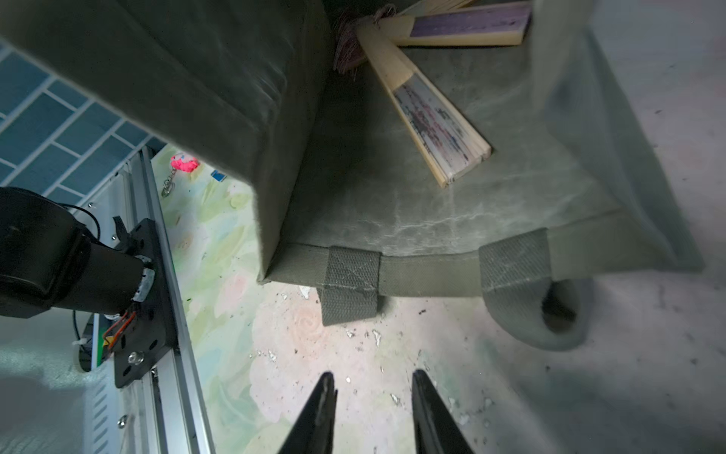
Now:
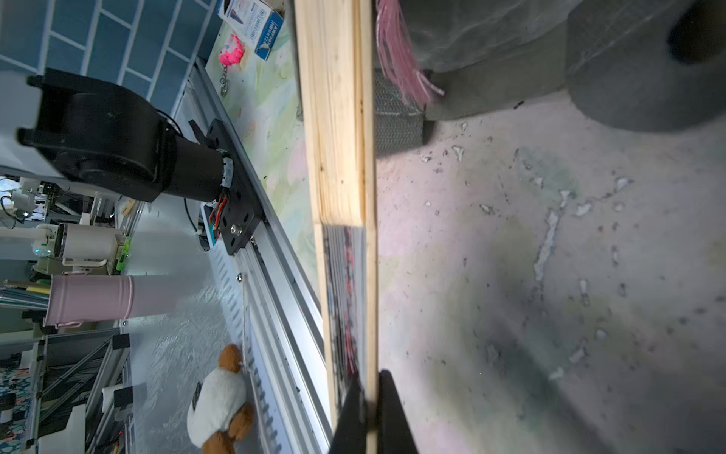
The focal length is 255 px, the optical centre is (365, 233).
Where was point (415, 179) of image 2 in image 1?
[339, 351]
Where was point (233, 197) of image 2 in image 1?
[143, 315]
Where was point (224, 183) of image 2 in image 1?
[136, 297]
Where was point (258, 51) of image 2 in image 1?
[213, 174]
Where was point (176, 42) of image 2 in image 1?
[124, 131]
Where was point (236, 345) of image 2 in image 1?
out of view
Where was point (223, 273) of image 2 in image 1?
[100, 409]
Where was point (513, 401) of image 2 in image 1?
out of view
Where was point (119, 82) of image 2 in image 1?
[36, 152]
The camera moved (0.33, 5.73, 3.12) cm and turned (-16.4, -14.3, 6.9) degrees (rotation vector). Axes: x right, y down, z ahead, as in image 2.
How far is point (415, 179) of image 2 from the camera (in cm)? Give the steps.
Same point in image 1: (339, 351)
Lens distortion: small, but non-square pixels can throw off triangulation
Depth by eye ~ 17.0 cm
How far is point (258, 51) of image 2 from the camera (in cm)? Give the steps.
Same point in image 1: (213, 174)
Lens distortion: small, but non-square pixels can throw off triangulation
Depth by eye ~ 30.0 cm
